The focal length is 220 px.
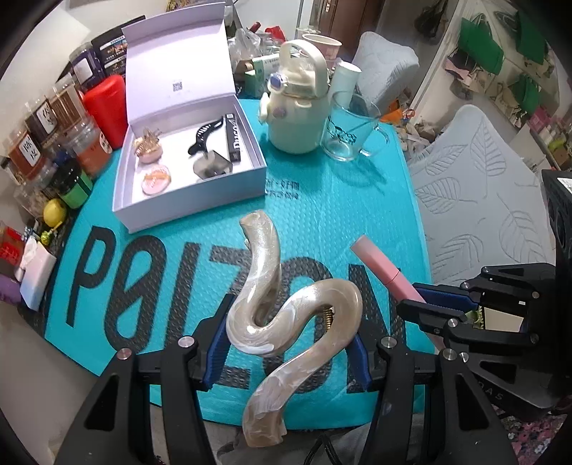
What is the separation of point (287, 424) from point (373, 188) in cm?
38.3

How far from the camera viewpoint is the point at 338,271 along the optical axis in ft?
0.94

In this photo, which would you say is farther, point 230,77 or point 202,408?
point 230,77

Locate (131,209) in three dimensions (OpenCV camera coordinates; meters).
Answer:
(-0.202, -0.043, 0.236)

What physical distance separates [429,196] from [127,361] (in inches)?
21.97

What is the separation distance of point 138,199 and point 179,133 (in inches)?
6.52

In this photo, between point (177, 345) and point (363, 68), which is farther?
point (363, 68)

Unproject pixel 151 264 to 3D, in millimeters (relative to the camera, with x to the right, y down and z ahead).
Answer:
(-183, 31, 260)

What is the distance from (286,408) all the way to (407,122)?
2220mm

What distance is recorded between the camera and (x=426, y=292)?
0.452 ft

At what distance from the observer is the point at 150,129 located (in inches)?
13.29

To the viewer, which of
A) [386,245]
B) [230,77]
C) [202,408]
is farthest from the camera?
[230,77]

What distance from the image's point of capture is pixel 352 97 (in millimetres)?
315

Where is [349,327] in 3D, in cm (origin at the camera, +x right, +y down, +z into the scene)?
(2.7, 3.6, 8.5)

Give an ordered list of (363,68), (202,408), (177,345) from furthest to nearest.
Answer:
(363,68), (202,408), (177,345)

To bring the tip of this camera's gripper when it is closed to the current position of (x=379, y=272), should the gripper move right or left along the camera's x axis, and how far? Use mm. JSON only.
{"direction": "right", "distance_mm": 70}

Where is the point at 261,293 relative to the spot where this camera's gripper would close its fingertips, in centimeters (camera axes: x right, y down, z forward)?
(-1.0, -1.1, -3.1)

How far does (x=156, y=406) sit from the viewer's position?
181 millimetres

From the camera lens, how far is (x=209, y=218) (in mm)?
298

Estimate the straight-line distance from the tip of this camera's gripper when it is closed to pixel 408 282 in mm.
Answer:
94

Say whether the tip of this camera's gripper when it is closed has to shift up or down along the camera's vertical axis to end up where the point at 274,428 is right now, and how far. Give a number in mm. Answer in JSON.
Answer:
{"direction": "down", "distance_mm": 47}

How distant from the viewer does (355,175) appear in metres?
0.37

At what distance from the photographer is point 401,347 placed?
0.07 meters

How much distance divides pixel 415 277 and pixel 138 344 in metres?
0.40

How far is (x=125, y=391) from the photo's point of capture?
4.4 centimetres

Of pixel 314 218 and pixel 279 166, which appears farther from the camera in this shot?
pixel 279 166

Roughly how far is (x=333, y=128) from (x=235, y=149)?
6.42 inches
